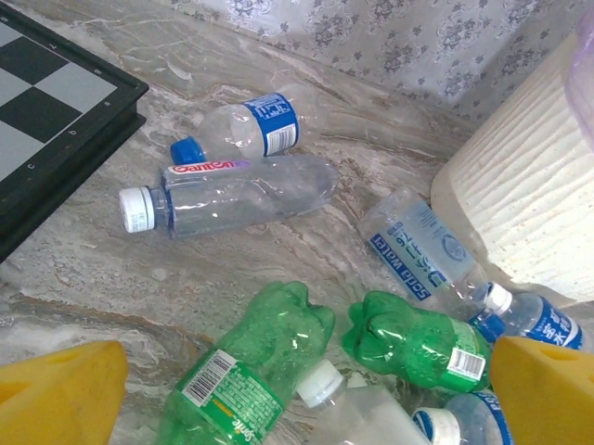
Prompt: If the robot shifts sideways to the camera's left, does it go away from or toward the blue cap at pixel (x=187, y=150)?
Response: Toward

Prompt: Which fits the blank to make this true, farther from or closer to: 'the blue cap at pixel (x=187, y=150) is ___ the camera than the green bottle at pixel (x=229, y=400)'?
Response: Farther from

